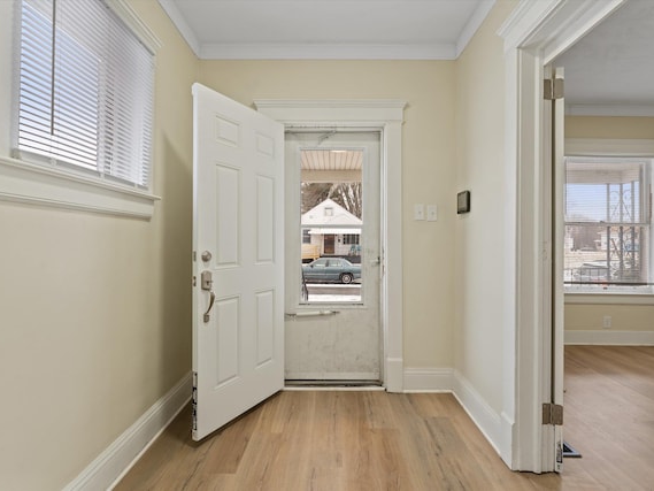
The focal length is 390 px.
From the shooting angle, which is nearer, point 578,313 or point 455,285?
point 455,285

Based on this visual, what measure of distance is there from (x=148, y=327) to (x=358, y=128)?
78.1 inches

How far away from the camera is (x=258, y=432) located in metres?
2.30

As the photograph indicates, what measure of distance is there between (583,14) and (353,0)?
51.0 inches

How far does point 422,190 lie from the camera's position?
293 centimetres

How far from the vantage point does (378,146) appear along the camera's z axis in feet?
10.1

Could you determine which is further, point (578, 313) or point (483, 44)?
point (578, 313)

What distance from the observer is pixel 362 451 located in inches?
81.8

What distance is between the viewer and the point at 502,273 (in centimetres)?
210

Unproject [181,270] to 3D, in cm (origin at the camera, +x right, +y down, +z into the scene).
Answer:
(-96, 17, 261)

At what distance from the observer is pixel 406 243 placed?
2.93 meters

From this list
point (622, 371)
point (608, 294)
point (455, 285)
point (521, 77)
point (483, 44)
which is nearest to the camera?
point (521, 77)

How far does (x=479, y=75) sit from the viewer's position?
246cm

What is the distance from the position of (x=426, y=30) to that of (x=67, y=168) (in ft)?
7.82

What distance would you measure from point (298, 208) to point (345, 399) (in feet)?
4.78

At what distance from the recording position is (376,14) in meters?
2.52

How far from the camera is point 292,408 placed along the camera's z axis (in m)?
2.63

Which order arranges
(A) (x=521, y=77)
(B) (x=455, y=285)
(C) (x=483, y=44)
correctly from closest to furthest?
(A) (x=521, y=77) → (C) (x=483, y=44) → (B) (x=455, y=285)

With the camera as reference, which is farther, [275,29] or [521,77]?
[275,29]

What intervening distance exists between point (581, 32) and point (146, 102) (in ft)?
6.93

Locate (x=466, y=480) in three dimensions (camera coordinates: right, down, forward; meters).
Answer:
(0.65, 1.10, 1.84)

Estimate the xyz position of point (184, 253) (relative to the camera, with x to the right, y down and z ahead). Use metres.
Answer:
(-0.96, 0.05, 2.67)

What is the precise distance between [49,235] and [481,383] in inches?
92.2
